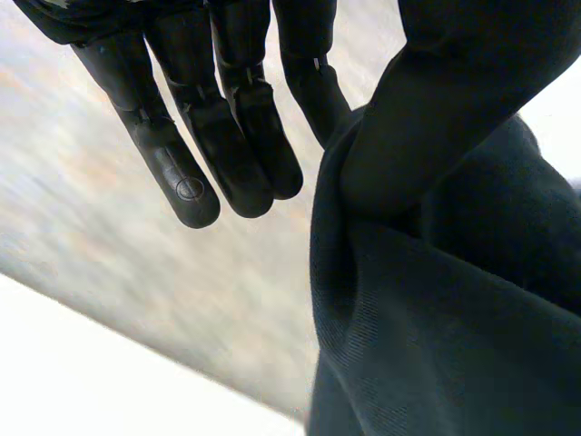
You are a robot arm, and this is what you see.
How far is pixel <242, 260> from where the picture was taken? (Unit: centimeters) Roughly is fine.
49 cm.
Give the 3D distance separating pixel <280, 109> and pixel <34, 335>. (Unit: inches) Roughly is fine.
16 in.
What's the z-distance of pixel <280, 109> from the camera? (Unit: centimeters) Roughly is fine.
49 cm.
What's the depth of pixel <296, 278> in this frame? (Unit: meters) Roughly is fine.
0.50 m.
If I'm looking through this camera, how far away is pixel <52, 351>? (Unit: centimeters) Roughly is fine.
38 cm.
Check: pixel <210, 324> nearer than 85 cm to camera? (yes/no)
Yes.
